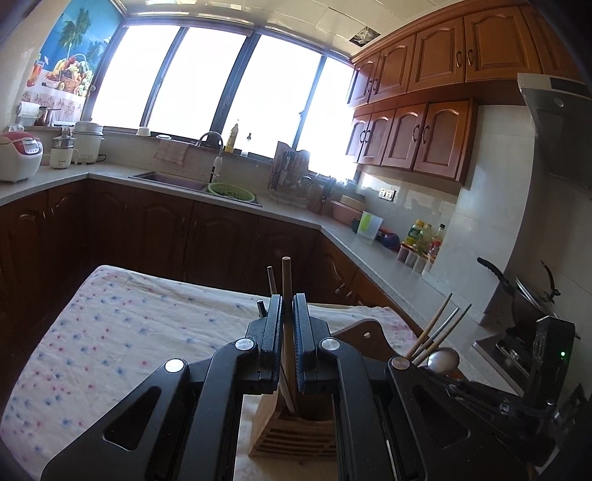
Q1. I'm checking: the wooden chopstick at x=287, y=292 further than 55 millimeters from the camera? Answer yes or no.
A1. Yes.

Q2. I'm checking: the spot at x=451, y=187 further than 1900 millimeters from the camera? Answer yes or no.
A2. No.

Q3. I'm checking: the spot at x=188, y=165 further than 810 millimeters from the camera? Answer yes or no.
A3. Yes.

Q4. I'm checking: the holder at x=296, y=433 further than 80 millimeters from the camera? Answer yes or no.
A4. Yes.

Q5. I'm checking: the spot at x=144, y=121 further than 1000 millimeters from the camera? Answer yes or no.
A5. Yes.

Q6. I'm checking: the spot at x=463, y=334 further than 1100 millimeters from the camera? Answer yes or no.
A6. No.

